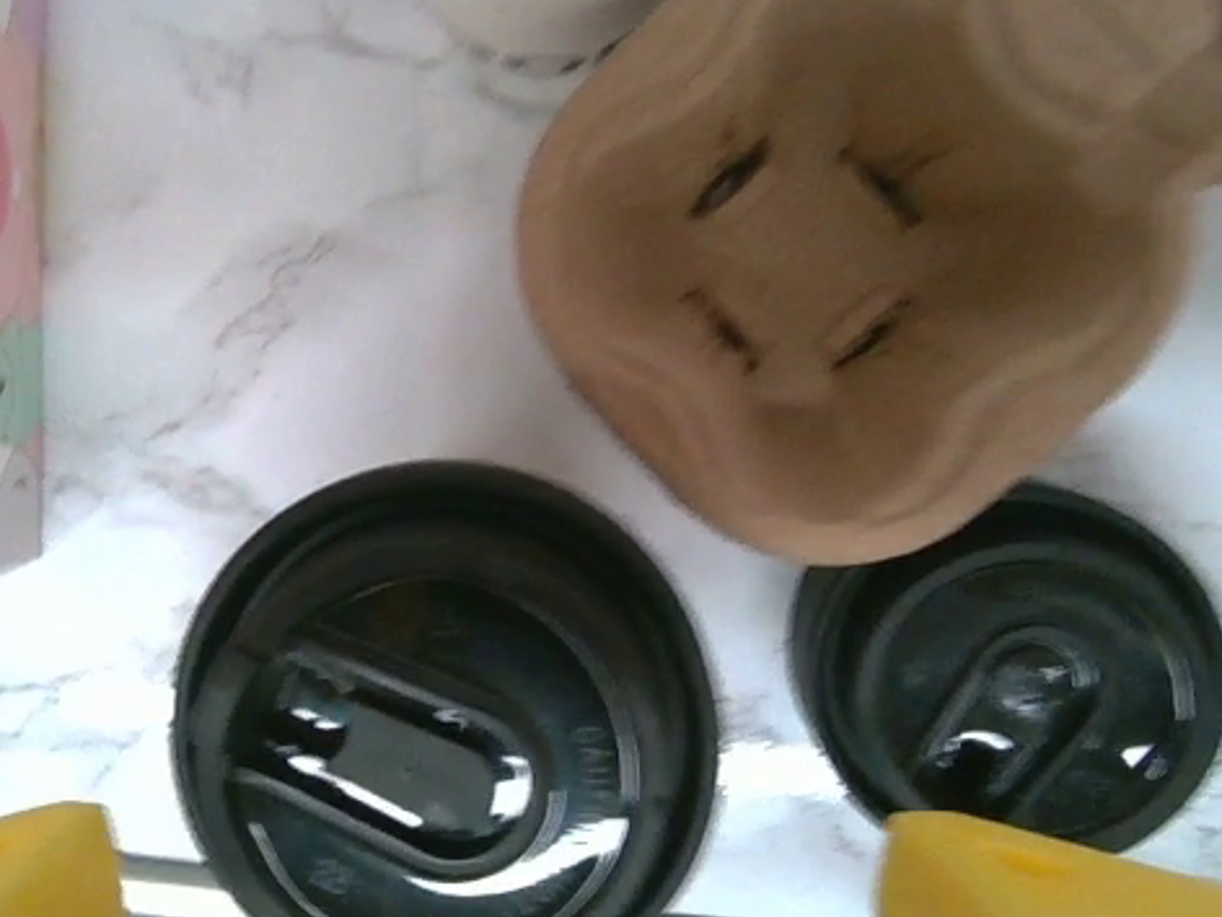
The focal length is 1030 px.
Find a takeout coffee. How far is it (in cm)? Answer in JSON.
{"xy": [444, 731], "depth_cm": 15.0}
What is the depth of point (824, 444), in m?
0.210
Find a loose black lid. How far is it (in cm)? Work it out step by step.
Pixel: (1013, 667)
Edge pixels: (833, 765), (1214, 611)
Size in pixels = sqrt((1214 - 833)**2 + (765 - 611)**2) = 411 px
Real size ~ 8.6 cm
Depth = focal length * real size / size in pixels = 1030 * 8.6 / 411 = 21.6 cm
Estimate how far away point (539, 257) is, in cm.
18.5
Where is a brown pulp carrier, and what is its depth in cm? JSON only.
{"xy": [858, 330], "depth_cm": 21.8}
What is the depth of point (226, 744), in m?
0.153
